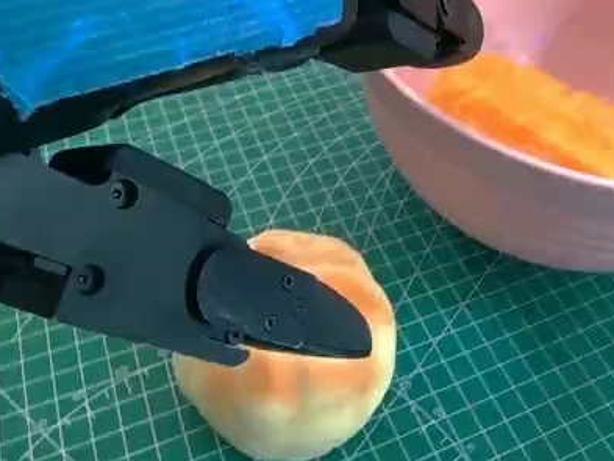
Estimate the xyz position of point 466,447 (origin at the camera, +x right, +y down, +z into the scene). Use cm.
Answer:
(5.6, 7.6, 21.4)

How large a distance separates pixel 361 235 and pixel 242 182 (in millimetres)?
62

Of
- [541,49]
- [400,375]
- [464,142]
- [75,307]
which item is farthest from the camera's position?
[541,49]

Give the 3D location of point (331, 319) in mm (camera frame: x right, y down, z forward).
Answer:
(5, 18, 127)

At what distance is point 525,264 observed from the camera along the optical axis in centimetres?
26.3

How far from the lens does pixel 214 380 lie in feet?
0.609

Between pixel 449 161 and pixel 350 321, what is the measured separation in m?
0.080

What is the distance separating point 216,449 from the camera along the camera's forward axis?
0.213 metres

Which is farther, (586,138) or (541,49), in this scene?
(541,49)

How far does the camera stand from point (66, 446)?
213 mm

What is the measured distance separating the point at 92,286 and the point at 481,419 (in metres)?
0.172

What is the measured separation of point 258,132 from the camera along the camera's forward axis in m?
0.310

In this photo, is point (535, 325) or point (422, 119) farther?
point (535, 325)

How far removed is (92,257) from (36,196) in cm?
1.1

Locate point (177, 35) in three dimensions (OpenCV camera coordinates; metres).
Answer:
(-0.013, -0.020, 0.062)

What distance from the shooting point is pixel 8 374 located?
0.229m

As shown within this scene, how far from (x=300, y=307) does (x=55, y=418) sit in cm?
14.0

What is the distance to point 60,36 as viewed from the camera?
0.183 feet

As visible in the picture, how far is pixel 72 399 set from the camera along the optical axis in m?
0.224

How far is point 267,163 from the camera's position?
0.975 ft

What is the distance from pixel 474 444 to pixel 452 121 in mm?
115

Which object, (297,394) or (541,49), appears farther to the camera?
(541,49)

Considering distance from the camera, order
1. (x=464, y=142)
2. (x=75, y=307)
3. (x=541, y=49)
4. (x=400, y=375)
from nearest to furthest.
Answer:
(x=75, y=307)
(x=464, y=142)
(x=400, y=375)
(x=541, y=49)
